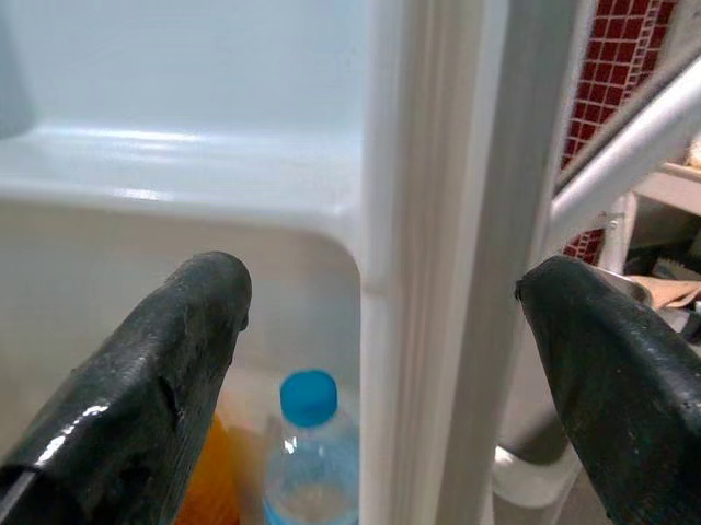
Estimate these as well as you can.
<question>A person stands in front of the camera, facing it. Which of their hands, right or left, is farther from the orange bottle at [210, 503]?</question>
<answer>Left</answer>
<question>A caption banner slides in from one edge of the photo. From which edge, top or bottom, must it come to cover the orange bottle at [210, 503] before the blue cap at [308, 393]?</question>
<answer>Bottom</answer>
